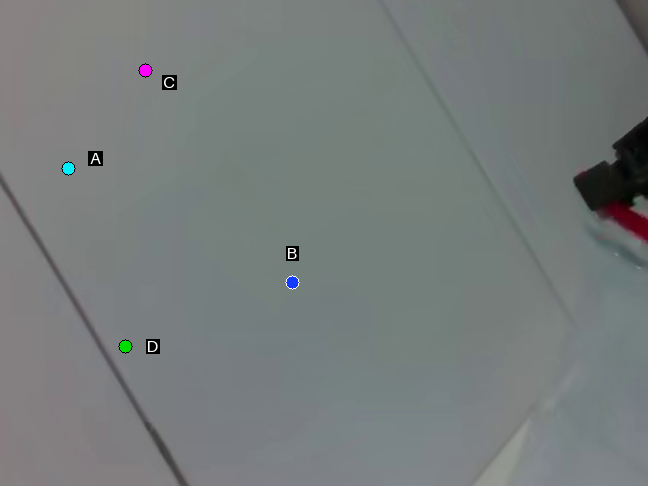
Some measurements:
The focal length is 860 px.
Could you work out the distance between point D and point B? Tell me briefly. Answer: Around 119 millimeters, point to point.
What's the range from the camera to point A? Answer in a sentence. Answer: The depth is 456 millimeters.
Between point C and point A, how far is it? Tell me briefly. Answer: Around 85 millimeters, point to point.
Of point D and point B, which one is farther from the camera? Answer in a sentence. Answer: Point B sits farther back.
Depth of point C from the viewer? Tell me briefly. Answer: Approximately 504 millimeters.
